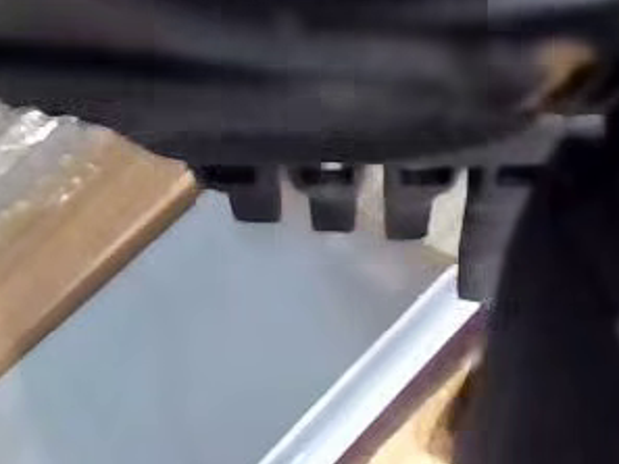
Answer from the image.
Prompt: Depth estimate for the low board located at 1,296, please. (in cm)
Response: 61.2 centimeters

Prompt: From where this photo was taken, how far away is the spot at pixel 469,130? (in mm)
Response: 66 millimeters

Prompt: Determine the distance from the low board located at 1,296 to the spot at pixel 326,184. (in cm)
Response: 55.4 centimeters

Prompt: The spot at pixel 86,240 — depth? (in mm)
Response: 595 millimeters

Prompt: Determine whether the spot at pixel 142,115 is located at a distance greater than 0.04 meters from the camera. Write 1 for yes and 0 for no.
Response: 1

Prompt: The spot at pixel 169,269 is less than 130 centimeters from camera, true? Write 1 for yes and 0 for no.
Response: 1

